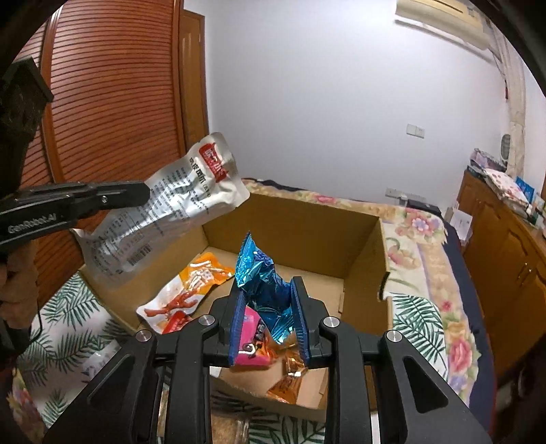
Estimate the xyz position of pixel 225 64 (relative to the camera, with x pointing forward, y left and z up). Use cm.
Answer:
(154.6, 40.0, 155.1)

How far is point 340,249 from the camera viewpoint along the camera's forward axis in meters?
0.296

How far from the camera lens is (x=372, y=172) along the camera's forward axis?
1667mm

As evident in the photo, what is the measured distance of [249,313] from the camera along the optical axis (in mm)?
249

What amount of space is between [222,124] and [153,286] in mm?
2021

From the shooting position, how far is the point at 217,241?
1.255 ft

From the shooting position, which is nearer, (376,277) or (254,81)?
(376,277)

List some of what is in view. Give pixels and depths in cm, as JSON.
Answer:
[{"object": "pink packet", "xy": [252, 345], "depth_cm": 20.8}, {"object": "crumpled blue foil packet", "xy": [262, 283], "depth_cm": 10.9}, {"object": "amber wrapper", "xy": [286, 382], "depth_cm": 17.9}, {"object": "orange pouch", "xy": [204, 277], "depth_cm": 31.1}, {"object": "silver snack pouch", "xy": [170, 208], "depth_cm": 16.3}, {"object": "open cardboard box", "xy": [307, 229], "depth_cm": 30.0}]

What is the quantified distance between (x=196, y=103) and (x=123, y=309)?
2.000 meters

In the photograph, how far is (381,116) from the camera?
4.529ft

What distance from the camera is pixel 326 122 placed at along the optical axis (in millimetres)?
1593

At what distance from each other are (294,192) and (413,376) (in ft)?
3.952

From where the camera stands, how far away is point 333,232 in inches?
11.28

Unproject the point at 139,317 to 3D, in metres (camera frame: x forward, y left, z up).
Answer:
(0.247, 0.188, -0.134)

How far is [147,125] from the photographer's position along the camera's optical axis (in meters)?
0.787

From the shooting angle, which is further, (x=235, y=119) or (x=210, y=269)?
(x=235, y=119)

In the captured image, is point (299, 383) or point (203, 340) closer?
point (203, 340)

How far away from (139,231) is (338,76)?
1829 mm
